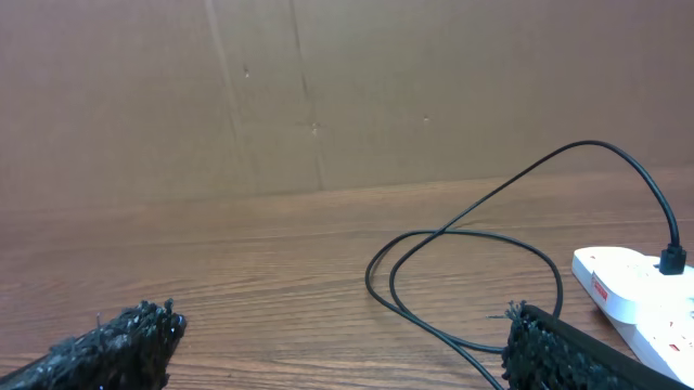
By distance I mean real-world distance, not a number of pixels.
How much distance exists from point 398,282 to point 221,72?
18.01 inches

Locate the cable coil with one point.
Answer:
[466, 272]

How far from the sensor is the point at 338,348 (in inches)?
12.71

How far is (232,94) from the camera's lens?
612 millimetres

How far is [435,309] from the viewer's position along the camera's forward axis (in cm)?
34.8

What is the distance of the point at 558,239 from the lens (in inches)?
16.43

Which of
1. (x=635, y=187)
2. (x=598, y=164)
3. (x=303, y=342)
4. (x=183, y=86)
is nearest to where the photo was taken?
(x=303, y=342)

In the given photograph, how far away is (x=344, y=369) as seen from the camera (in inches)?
11.88

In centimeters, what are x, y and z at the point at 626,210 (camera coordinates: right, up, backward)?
(36.6, -2.2, -45.2)

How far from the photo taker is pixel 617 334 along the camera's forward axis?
0.958 ft

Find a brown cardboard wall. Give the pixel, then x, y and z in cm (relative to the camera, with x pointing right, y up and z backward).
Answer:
(326, 87), at (-2.8, 17.7, -58.5)

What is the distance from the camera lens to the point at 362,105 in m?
0.59

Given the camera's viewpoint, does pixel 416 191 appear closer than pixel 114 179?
Yes

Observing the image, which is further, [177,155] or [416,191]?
[177,155]

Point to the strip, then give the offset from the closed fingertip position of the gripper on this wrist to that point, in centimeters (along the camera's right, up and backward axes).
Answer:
(640, 298), offset (22.0, -4.3, -16.4)

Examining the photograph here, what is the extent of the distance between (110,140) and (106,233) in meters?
0.19

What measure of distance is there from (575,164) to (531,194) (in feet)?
0.39

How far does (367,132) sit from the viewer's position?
60.6 centimetres

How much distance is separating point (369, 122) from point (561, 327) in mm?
542

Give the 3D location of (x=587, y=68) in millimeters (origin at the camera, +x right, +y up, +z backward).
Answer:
(362, 186, -519)
